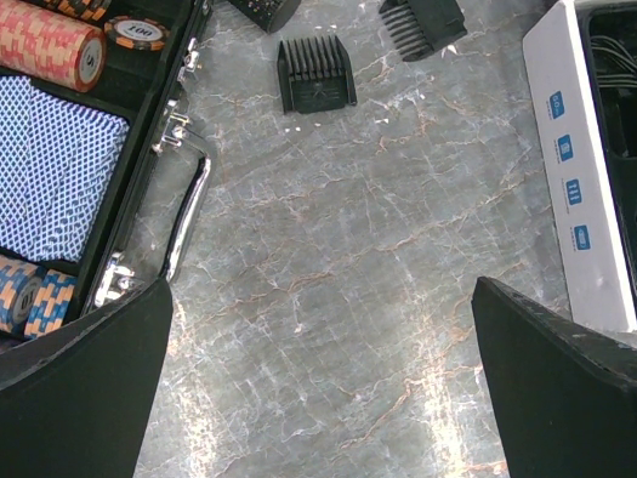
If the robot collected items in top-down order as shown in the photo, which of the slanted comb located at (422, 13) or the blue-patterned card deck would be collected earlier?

The slanted comb

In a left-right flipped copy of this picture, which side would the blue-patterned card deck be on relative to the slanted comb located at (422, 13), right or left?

Right

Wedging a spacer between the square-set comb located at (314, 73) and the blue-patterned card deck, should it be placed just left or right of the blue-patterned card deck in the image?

Right

